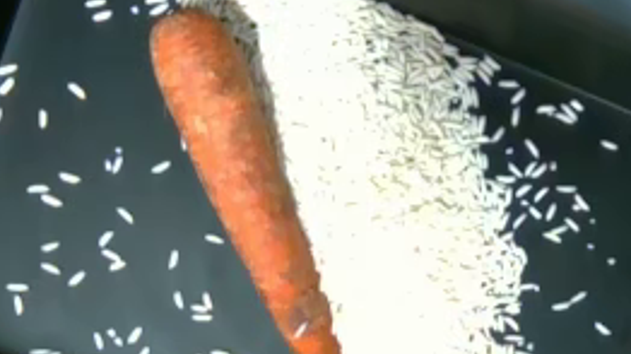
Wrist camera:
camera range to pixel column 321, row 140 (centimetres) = 27.2
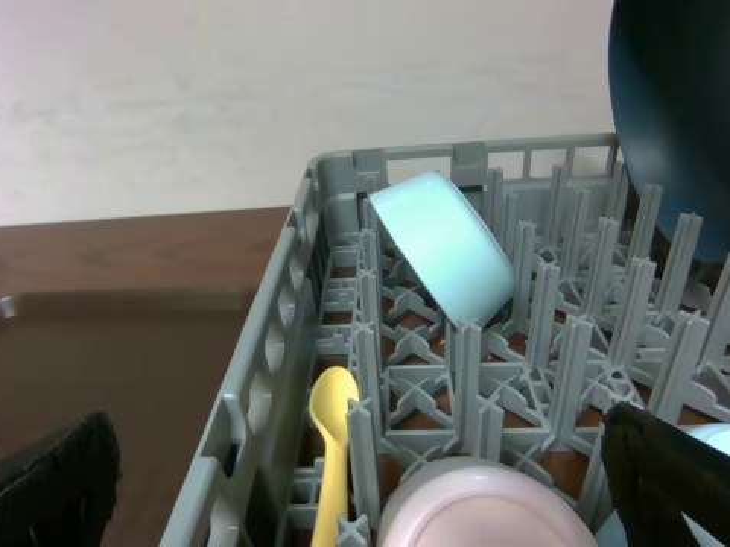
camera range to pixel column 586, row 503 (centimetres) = 23.8
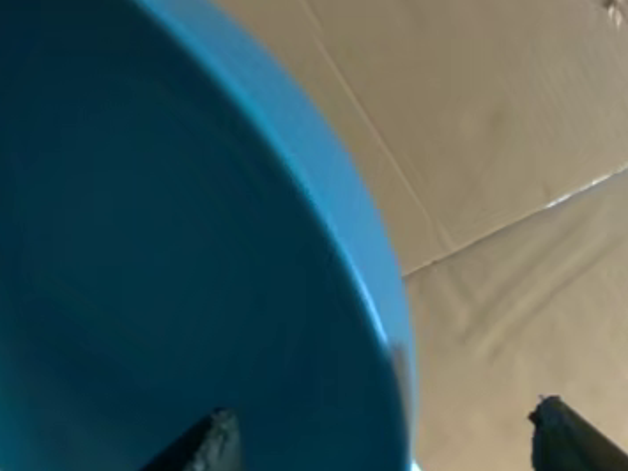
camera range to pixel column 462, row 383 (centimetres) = 53.8
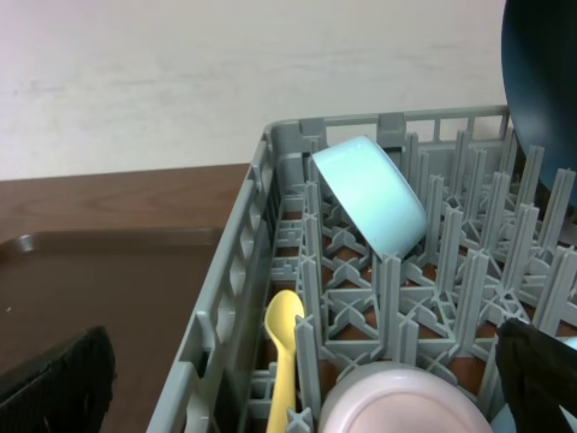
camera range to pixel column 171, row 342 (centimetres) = 32.1
